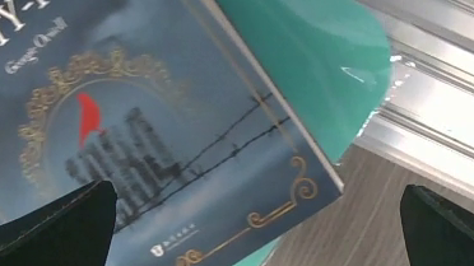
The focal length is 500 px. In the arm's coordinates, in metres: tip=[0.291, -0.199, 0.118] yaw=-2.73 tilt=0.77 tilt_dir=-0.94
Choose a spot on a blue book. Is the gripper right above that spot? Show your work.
Blue book: at (46, 29)
Where the gripper would land: (282, 167)
Gap right in the image ≈ -0.101 m
Gap up in the image ≈ 0.055 m
Image right, in the arm's axes = (cos(yaw), sin(yaw)) = (cos(-2.73), sin(-2.73)) = (-0.916, -0.400)
Image up, in the arm's axes = (-sin(yaw), cos(yaw)) = (0.400, -0.916)
Move = gap right · image right + gap up · image up = -0.101 · (-0.916, -0.400) + 0.055 · (0.400, -0.916) = (0.115, -0.010) m
Target = tip + move = (0.291, -0.199) + (0.115, -0.010) = (0.406, -0.209) m
Distance to move = √(0.115² + (-0.010)²) = 0.115 m
Lined up (within 0.02 m)? 0.115 ≥ 0.02, so no
